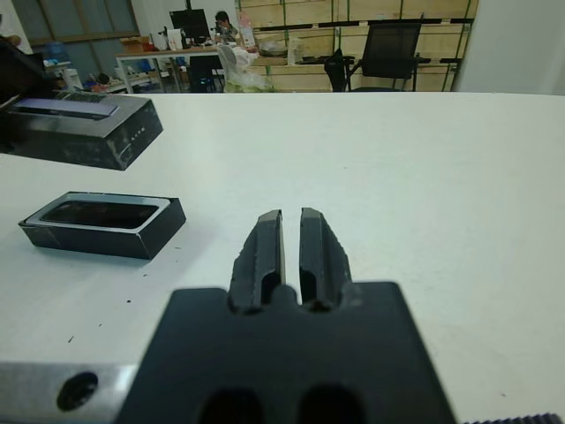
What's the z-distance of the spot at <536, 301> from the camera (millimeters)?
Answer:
140 mm
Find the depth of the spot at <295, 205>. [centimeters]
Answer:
22.9 cm
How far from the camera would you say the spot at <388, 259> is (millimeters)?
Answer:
171 mm
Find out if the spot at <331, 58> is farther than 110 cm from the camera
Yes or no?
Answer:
yes
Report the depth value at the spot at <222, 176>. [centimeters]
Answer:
28.4 cm
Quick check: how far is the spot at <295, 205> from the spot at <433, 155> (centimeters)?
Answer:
18.5 cm
